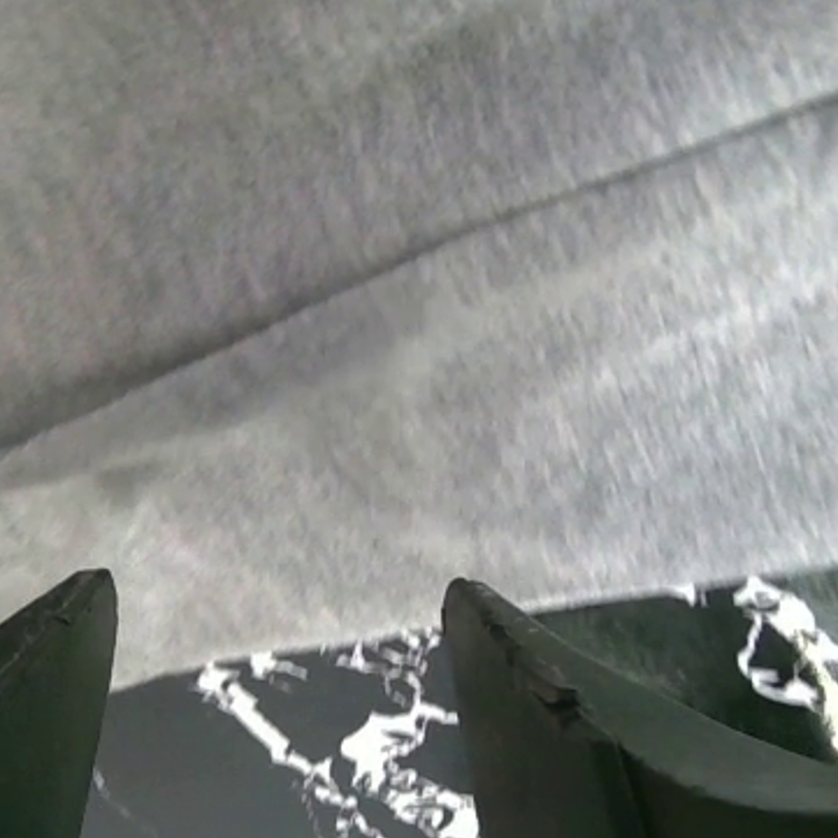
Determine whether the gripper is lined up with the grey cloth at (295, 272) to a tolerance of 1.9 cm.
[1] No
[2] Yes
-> 1
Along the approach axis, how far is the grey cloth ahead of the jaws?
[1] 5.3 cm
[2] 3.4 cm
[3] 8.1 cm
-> 2
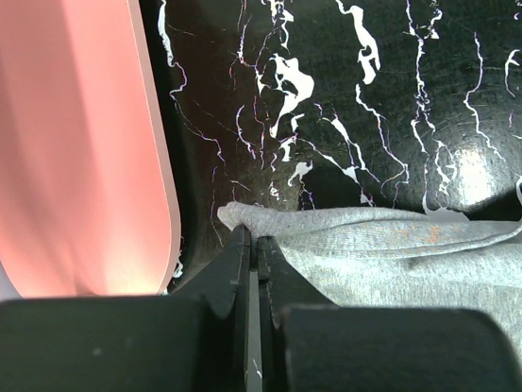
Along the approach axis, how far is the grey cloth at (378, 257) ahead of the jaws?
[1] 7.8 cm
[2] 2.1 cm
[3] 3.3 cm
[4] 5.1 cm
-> 3
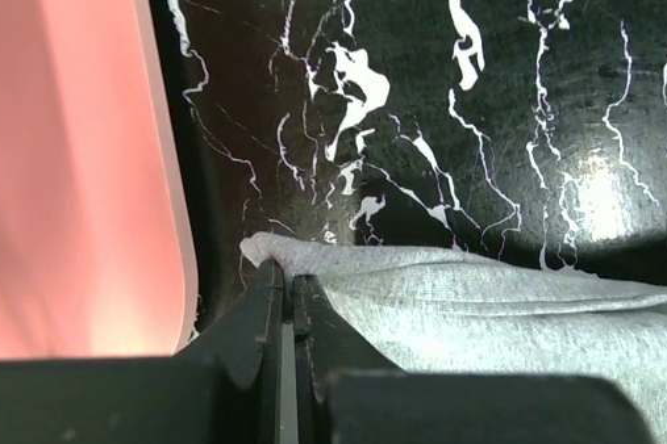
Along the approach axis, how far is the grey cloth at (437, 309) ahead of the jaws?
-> 2.9 cm
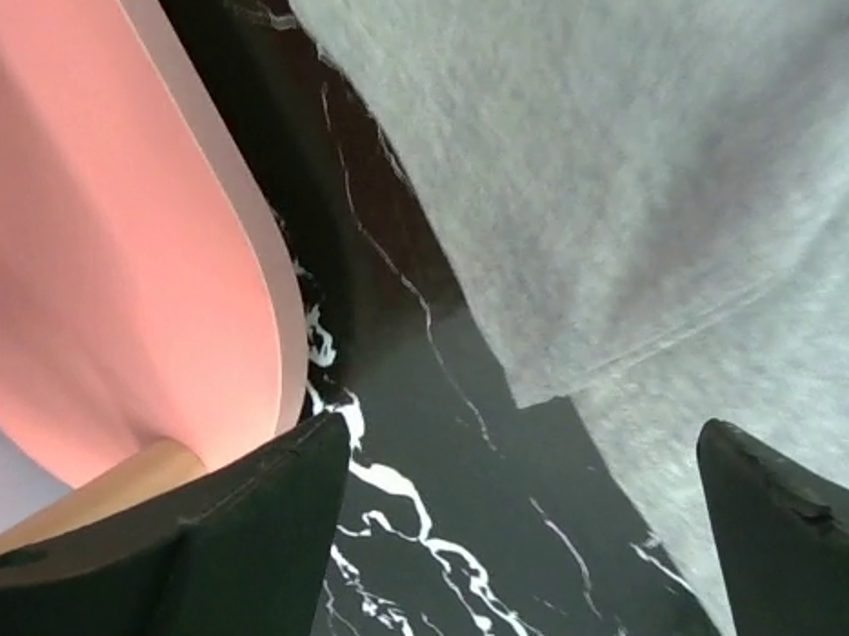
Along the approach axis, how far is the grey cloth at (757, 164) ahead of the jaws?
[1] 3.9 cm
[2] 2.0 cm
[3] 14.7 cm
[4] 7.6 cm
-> 4
